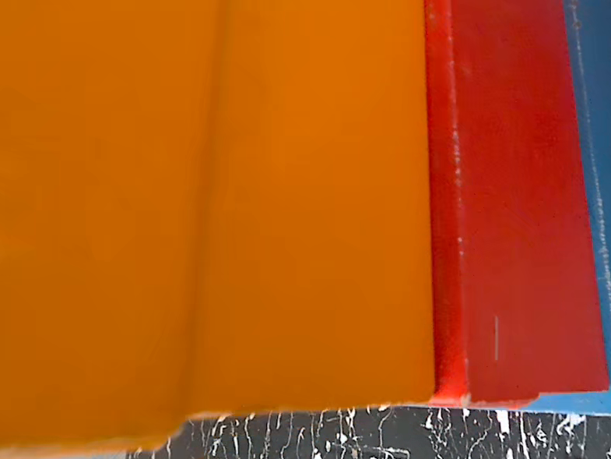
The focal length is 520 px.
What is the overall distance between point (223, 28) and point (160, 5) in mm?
14

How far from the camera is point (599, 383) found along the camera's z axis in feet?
0.673

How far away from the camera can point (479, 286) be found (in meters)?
0.150

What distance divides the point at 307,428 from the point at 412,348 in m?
0.417

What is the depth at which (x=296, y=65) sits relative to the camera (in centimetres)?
12.4

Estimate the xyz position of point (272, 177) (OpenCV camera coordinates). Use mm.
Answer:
(-6, -11, 114)

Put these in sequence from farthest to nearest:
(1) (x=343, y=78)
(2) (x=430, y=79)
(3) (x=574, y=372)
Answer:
(3) (x=574, y=372)
(2) (x=430, y=79)
(1) (x=343, y=78)

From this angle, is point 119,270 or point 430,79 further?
point 430,79

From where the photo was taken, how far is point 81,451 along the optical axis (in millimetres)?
84

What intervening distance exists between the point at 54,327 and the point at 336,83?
3.22 inches

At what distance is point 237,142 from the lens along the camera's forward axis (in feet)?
0.359

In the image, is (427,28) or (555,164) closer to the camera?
(427,28)

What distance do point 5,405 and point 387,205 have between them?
0.300 ft

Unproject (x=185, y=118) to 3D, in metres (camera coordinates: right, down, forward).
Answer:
(-0.022, -0.020, 0.102)

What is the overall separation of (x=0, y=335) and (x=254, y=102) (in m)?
0.060

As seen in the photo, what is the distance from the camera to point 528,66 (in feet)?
0.664

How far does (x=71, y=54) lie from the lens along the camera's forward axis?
0.089 m

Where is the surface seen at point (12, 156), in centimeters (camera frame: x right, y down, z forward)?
(-4.1, -1.0, 8.2)

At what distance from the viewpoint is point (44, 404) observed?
0.081 m

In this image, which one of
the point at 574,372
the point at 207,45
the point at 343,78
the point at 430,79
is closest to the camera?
the point at 207,45

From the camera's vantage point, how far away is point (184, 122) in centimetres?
10.1

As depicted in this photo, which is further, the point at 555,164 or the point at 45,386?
the point at 555,164

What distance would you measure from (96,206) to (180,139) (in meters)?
0.019
